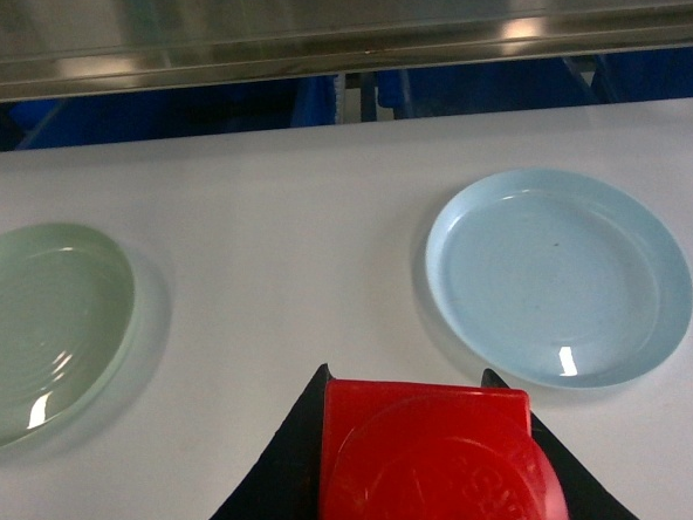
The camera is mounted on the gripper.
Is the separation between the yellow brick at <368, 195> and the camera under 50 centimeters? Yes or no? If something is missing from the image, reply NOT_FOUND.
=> NOT_FOUND
Point to the small red studded cube, then give the depth in cm. If something is missing from the image, reply NOT_FOUND.
=> <430, 470>, 6 centimeters
At which pixel can you see the pale blue plate, and how far away, in cm? If something is missing from the image, reply NOT_FOUND.
=> <561, 276>, 34 centimeters
